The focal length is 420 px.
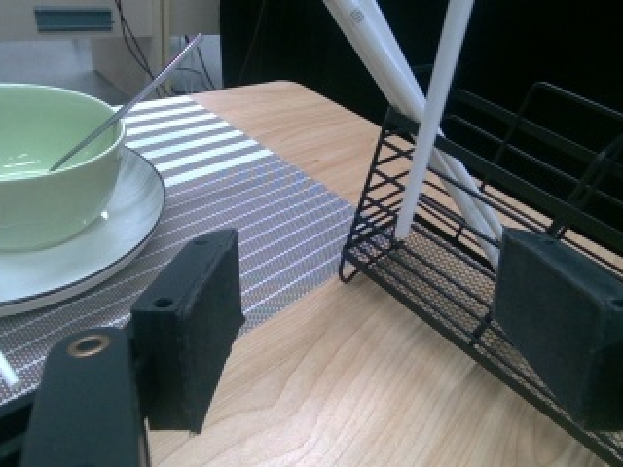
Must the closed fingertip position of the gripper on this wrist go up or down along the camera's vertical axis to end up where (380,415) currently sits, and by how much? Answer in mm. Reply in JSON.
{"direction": "down", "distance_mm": 89}

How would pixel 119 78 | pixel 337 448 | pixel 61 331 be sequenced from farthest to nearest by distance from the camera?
pixel 119 78 > pixel 61 331 > pixel 337 448

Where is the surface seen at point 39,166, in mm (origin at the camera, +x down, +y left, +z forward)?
(-46, 184, 291)

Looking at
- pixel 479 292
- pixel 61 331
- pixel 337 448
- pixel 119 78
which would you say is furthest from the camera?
pixel 119 78

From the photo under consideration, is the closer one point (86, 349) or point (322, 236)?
point (86, 349)

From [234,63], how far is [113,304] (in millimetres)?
1319

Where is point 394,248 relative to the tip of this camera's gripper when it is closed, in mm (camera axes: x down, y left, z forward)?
(4, -52, 215)

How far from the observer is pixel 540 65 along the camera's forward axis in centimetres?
76.2

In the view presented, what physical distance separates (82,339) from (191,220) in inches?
10.04

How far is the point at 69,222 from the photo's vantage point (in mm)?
243

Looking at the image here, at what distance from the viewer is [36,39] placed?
1225mm

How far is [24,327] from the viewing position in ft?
0.738

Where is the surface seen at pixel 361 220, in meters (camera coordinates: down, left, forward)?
(-0.008, -0.032, 0.268)

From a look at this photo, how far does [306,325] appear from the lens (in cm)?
26.0

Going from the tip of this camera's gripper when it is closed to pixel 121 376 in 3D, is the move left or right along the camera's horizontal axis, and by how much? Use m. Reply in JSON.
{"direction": "left", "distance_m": 0.040}

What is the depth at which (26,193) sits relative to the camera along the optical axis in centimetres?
20.9

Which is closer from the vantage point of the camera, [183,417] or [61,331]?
[183,417]

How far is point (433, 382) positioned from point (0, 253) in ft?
0.861

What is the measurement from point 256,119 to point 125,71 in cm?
144.5

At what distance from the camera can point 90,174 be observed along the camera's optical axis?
0.229m

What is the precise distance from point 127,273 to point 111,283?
1.2 centimetres

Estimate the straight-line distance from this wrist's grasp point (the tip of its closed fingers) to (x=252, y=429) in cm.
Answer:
13.4

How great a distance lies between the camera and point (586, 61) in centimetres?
70.2

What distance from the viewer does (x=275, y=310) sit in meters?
0.266

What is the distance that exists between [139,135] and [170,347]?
374mm

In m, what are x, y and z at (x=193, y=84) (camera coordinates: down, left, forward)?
(-0.647, 0.509, 1.848)

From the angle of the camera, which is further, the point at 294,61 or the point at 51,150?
the point at 294,61
